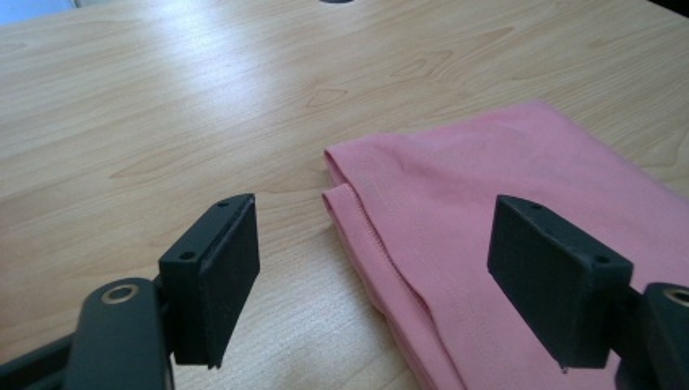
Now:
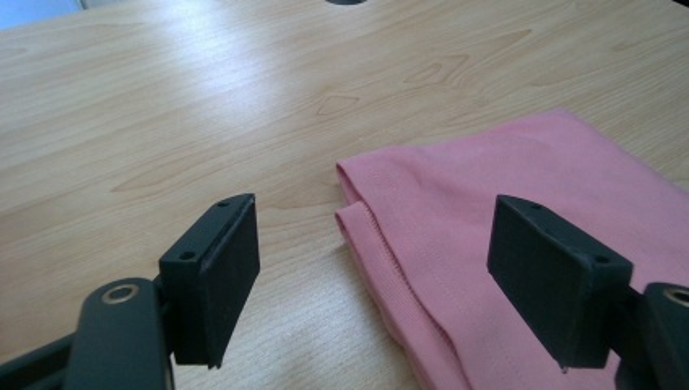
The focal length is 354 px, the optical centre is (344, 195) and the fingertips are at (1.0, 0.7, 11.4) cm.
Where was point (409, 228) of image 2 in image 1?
[391, 207]
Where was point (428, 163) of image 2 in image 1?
[410, 149]
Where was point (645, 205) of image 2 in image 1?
[610, 186]
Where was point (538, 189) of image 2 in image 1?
[512, 172]
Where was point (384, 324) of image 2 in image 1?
[368, 297]
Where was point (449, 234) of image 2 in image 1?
[429, 214]
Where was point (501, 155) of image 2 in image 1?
[479, 141]
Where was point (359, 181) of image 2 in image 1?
[346, 165]
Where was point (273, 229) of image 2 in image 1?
[265, 212]
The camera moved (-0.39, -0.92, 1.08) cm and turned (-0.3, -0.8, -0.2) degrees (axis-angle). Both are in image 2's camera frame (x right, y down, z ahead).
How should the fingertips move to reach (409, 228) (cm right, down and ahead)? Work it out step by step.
Match in image 1: (391, 207)
Lens distortion: small
Corrected for the turn = (391, 207) rotated by (0.3, 0.8, 0.2) degrees = (396, 205)
Parallax in y = 205 - 228 = -23 px
Pixels from centre = 205 - 195 = 10 px
Depth = (focal length * move down - pixels from centre * move ahead) / parallax = (354 * (-0.92) - 10 * 1.08) / (-23) = (-325.68 - 10.8) / (-23) = -336.48 / (-23) = 14.6 cm
Right of the camera = (x - centre x) * depth / focal length = (409 - 344) * 14.6 / 354 = 2.7 cm
Down from the camera = (y - centre y) * depth / focal length = (228 - 195) * 14.6 / 354 = 1.4 cm
From the fingertips = (right, down, depth) - fingertips = (2.7, 1.4, 14.6) - (1.0, 0.7, 11.4) = (1.7, 0.7, 3.2) cm
Would closing now pinch that exact spot? no
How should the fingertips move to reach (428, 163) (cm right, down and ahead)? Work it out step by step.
Match in image 1: (410, 149)
Lens distortion: small
Corrected for the turn = (410, 149) rotated by (0.3, 0.8, 0.2) degrees = (415, 147)
Parallax in y = 147 - 163 = -16 px
Pixels from centre = 147 - 195 = -48 px
Depth = (focal length * move down - pixels from centre * move ahead) / parallax = (354 * (-0.92) - (-48) * 1.08) / (-16) = (-325.68 - (-51.84)) / (-16) = -273.84 / (-16) = 17.1 cm
Right of the camera = (x - centre x) * depth / focal length = (428 - 344) * 17.1 / 354 = 4.1 cm
Down from the camera = (y - centre y) * depth / focal length = (163 - 195) * 17.1 / 354 = -1.5 cm
From the fingertips = (right, down, depth) - fingertips = (4.1, -1.5, 17.1) - (1.0, 0.7, 11.4) = (3.1, -2.2, 5.7) cm
Would closing now pinch that exact spot? no
